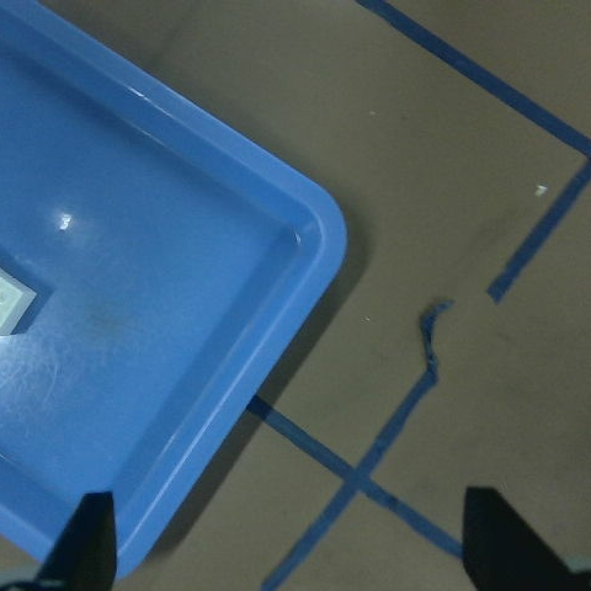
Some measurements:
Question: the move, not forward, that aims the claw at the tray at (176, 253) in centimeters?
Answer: left 5.4, up 6.2

